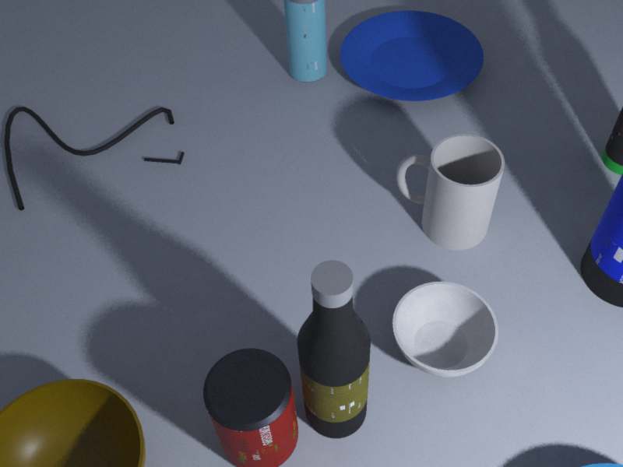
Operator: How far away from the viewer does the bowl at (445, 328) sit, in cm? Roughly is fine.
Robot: 71 cm
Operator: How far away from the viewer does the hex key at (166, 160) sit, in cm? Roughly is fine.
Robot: 87 cm
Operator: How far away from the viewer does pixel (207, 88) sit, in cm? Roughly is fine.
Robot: 96 cm
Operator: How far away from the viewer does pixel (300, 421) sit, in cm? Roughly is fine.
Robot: 66 cm
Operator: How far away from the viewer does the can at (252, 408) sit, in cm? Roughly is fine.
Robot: 55 cm
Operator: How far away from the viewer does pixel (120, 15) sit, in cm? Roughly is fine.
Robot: 107 cm
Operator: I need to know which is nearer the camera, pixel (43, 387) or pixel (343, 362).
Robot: pixel (343, 362)
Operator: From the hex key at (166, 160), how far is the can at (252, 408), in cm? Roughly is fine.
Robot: 42 cm
